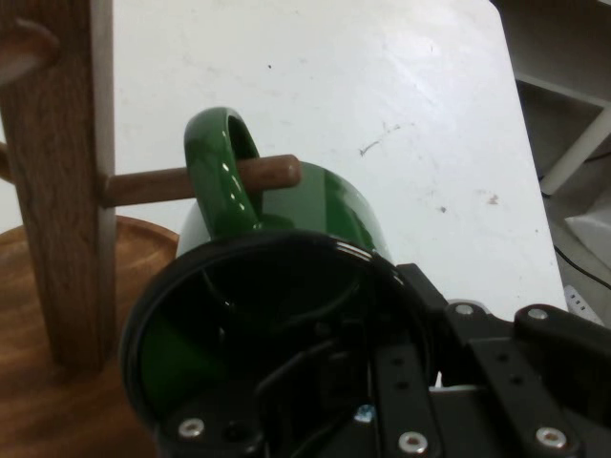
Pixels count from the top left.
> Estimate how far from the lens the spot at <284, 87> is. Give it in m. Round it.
0.44
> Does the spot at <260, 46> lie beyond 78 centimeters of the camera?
No.
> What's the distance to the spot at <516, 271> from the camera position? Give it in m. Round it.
0.40
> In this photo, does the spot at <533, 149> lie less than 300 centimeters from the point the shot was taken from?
Yes.
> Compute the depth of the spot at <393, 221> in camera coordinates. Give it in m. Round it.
0.40
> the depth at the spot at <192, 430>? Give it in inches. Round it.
4
